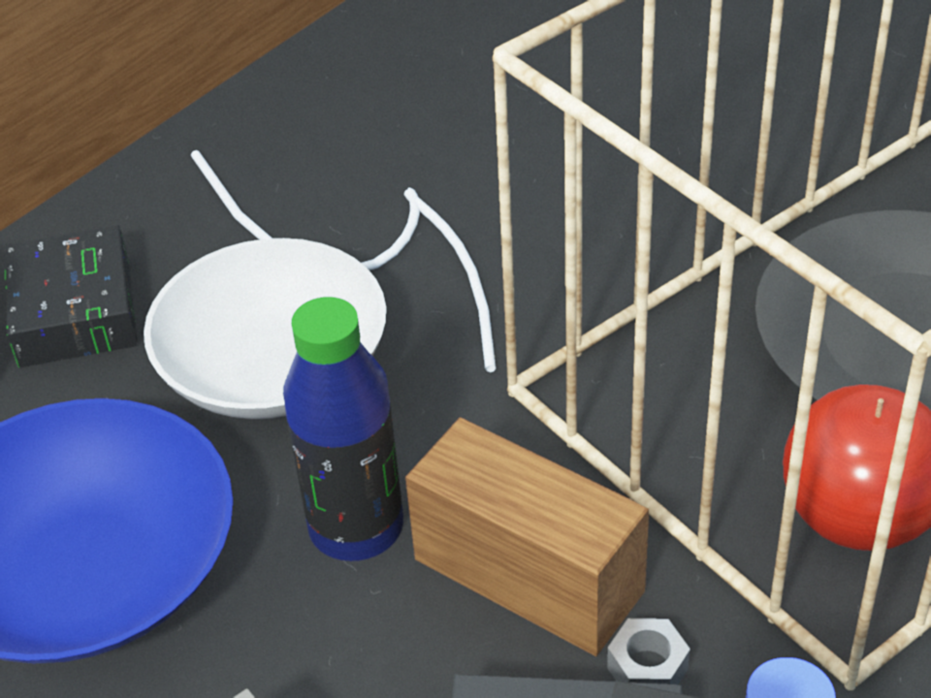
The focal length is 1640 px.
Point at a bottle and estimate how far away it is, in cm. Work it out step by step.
Location: (341, 433)
Edges: (290, 437), (391, 419)
Size in the image = sqrt((391 - 290)^2 + (437 - 419)^2) = 103 px
Real size ≈ 4.7 cm
Depth = focal length * real size / size in the image = 1640 * 4.7 / 103 = 74.8 cm
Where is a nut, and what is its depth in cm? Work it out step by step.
Location: (652, 641)
Edges: (608, 649), (688, 653)
Size in the image = sqrt((688 - 608)^2 + (653 - 649)^2) = 80 px
Real size ≈ 3.6 cm
Depth = focal length * real size / size in the image = 1640 * 3.6 / 80 = 73.8 cm
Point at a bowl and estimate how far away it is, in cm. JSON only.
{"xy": [246, 321], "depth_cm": 92.5}
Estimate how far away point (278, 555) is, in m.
0.814
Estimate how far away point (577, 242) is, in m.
0.841
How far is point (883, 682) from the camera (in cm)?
74.6
